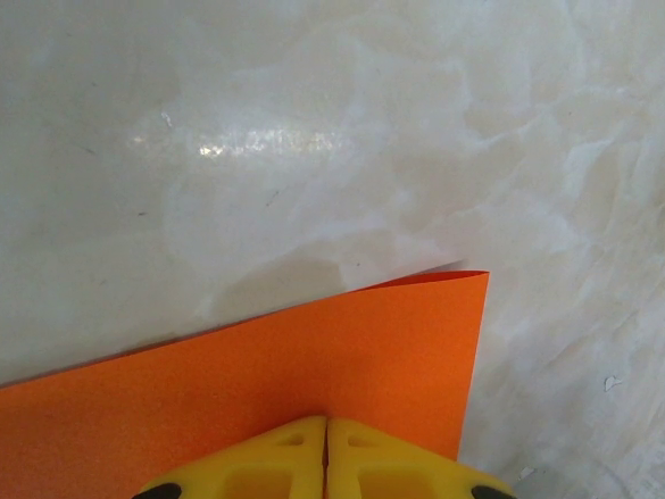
Q1. How far off are the gripper fingertips from the orange sheet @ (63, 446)? A rough figure will do.
A1. 2 inches

